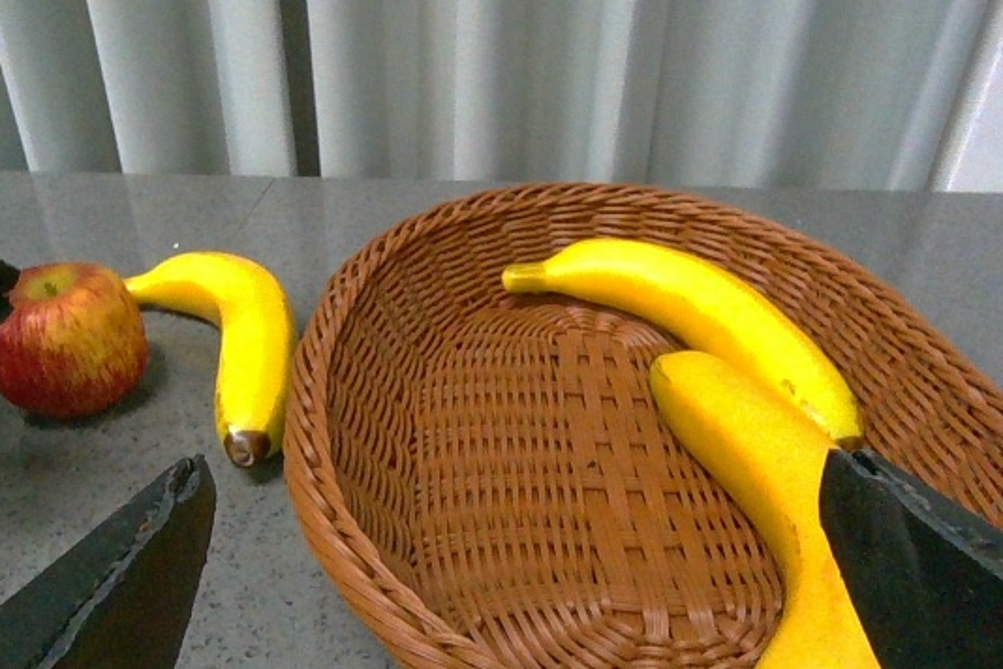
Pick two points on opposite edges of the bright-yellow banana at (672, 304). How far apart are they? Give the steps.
Physical span ≈ 15.7 cm
Endpoints: (558, 252), (845, 383)
Span in pixels = √((845 − 558)² + (383 − 252)²) = 315 px
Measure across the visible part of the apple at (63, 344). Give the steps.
Physical span ≈ 7.1 cm
Endpoints: (44, 266), (81, 415)
Span in pixels = √((81 − 44)² + (415 − 266)²) = 154 px
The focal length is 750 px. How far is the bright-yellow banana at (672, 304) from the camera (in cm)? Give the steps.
Distance from the camera = focal length × physical span ÷ span in pixels = 750 × 15.7 ÷ 315 = 37.4 cm
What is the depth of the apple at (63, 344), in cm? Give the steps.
Distance from the camera = focal length × physical span ÷ span in pixels = 750 × 7.1 ÷ 154 = 34.6 cm
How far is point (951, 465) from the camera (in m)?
0.273
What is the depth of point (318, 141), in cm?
65.3
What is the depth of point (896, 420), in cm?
30.3
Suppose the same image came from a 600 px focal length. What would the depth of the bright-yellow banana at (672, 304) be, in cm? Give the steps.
Distance from the camera = focal length × physical span ÷ span in pixels = 600 × 15.7 ÷ 315 = 29.9 cm
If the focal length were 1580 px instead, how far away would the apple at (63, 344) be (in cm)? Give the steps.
Distance from the camera = focal length × physical span ÷ span in pixels = 1580 × 7.1 ÷ 154 = 72.8 cm
